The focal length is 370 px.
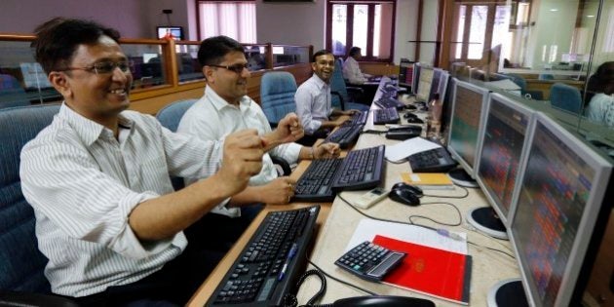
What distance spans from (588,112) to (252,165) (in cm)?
119

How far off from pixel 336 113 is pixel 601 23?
7.81ft

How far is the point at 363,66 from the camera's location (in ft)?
25.8

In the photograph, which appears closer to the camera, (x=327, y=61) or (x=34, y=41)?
(x=34, y=41)

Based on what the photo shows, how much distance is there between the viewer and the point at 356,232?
1.04 m

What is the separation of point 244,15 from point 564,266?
8628mm

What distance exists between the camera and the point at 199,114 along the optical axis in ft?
5.49

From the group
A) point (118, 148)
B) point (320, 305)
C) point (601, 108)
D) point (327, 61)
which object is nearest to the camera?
point (320, 305)

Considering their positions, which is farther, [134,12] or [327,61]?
[134,12]

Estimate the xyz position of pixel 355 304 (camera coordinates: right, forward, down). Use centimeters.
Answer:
(9, 68, 28)

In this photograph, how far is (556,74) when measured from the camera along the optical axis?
344 centimetres

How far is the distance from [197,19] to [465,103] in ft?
27.1

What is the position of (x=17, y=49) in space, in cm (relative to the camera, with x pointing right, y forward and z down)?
(-134, 170, -48)

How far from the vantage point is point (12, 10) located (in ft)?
19.8

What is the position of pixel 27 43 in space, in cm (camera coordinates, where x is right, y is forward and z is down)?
(-125, 165, -49)

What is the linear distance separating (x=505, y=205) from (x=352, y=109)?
3472mm

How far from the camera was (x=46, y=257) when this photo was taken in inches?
40.4

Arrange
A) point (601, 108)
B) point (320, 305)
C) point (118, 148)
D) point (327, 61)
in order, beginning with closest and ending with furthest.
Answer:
point (320, 305), point (118, 148), point (601, 108), point (327, 61)

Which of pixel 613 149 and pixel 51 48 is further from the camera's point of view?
pixel 51 48

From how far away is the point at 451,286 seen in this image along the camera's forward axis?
0.80 m

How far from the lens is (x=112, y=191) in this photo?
85 centimetres

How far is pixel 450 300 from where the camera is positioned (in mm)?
757

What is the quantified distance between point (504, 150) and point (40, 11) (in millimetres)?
7928
